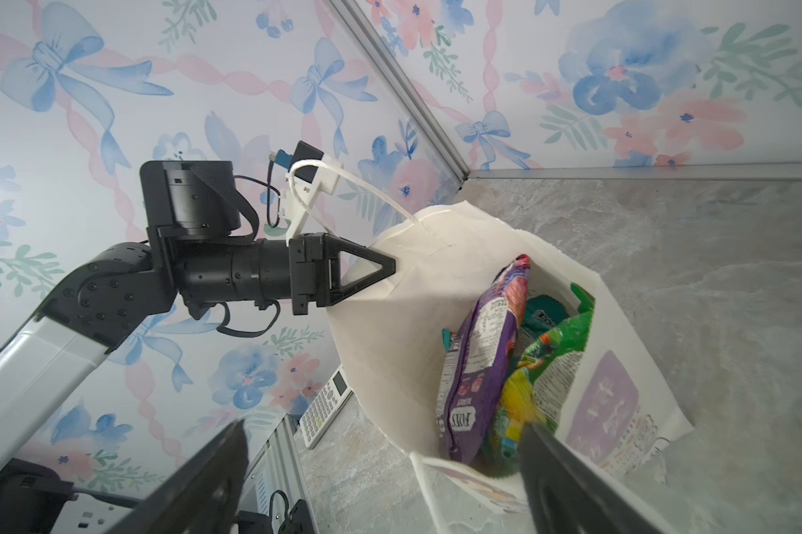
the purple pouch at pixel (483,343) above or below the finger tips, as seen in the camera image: Above.
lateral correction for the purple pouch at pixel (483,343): 8cm right.
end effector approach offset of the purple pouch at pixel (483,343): 14cm.
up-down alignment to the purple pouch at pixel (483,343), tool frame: 8cm down.
